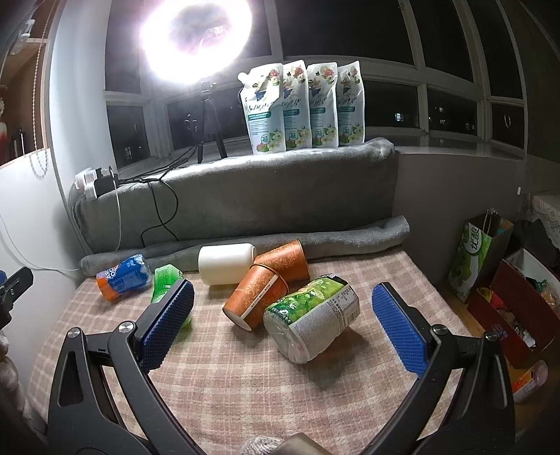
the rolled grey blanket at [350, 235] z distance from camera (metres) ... 0.401
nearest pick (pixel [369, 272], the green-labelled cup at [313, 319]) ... green-labelled cup at [313, 319]
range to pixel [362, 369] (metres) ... 0.201
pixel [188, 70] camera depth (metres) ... 0.371
